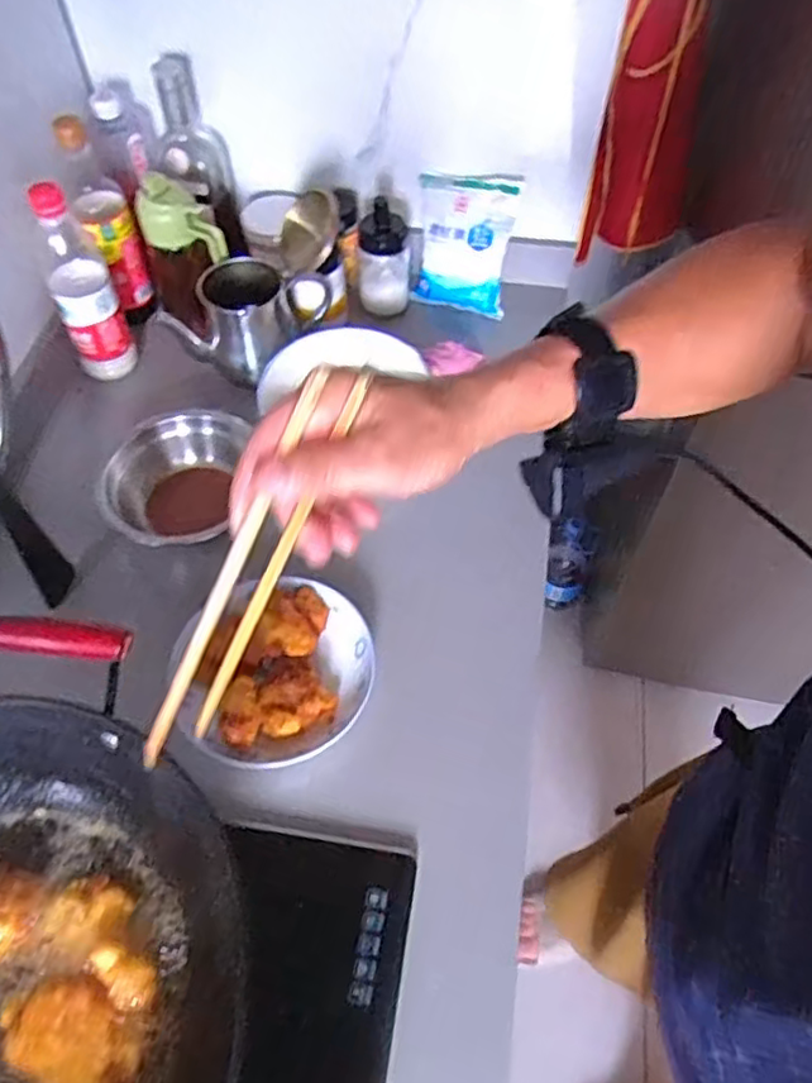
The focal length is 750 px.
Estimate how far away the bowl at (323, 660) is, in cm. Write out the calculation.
Opposite edges: (319, 581), (235, 767)
True size ~ 17.9 cm
Size in the image = sqrt((319 - 235)**2 + (767 - 581)**2) = 204 px
Depth = focal length * true size / size in the image = 750 * 17.9 / 204 = 65.8 cm
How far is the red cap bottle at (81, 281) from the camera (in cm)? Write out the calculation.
Opposite edges: (40, 181), (114, 381)
True size ~ 24.2 cm
Size in the image = sqrt((114 - 40)**2 + (381 - 181)**2) = 213 px
Depth = focal length * true size / size in the image = 750 * 24.2 / 213 = 85.2 cm
